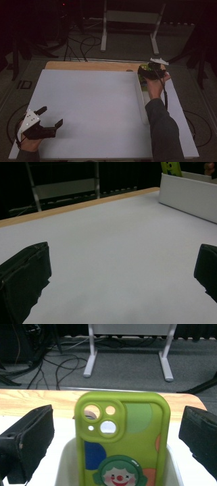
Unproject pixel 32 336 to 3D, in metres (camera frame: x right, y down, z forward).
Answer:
(-0.766, -0.691, 1.430)

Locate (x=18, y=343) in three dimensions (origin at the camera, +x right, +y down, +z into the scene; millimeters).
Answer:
(-758, -524, 1196)

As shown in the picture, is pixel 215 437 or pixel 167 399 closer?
pixel 215 437

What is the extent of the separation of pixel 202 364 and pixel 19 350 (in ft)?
5.795

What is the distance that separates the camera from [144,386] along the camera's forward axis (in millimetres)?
1339

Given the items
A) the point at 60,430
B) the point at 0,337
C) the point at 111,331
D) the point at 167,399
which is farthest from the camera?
the point at 111,331

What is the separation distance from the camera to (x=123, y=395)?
0.115m

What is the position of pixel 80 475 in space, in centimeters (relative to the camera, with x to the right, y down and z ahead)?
(-2.6, 6.6, 13.5)

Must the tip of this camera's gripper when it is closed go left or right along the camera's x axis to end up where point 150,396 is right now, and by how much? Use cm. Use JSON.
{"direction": "right", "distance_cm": 2.9}

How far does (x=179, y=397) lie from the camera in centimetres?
33.7

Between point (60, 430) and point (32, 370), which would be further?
point (32, 370)

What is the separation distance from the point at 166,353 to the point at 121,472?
5.295 ft

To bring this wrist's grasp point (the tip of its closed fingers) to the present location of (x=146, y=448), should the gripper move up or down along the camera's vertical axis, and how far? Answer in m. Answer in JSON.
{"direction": "down", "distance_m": 0.029}

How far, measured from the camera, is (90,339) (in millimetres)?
1467

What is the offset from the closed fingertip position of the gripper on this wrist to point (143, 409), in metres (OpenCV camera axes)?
(0.024, -0.005, 0.004)

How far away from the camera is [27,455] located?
6.4 centimetres

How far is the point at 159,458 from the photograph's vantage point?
0.128 metres

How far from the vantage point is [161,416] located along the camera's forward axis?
0.119 metres

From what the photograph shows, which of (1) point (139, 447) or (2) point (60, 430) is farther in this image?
(2) point (60, 430)

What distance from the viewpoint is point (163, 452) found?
0.126 metres

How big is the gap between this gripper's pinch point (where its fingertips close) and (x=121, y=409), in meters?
0.008

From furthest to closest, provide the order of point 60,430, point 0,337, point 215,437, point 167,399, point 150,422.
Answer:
point 0,337, point 167,399, point 60,430, point 150,422, point 215,437

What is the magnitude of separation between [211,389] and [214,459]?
148.9 centimetres

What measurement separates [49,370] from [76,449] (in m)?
1.507

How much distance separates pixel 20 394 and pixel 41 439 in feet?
1.064

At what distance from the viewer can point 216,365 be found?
1548mm

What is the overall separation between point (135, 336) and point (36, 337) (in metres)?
1.212
